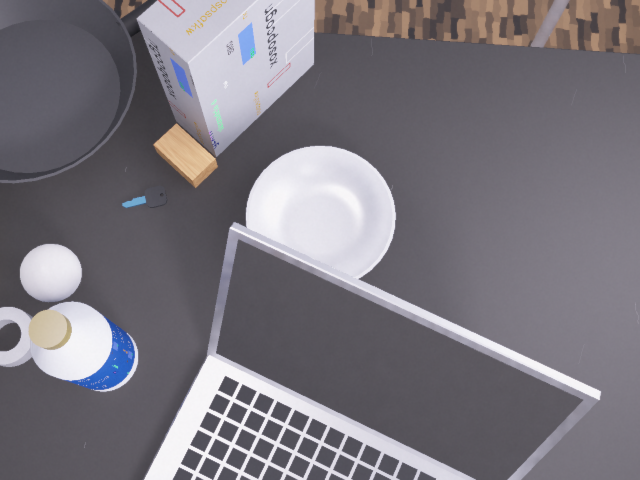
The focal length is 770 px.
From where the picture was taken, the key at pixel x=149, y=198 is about 0.81 m away.
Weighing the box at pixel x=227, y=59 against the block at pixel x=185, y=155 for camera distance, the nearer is the box.
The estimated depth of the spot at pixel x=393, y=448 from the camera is 0.73 m.
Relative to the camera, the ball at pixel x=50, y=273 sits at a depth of 0.73 m.
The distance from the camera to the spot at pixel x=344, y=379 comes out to 0.69 m.
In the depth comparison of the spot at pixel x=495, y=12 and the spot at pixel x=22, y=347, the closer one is the spot at pixel x=22, y=347.
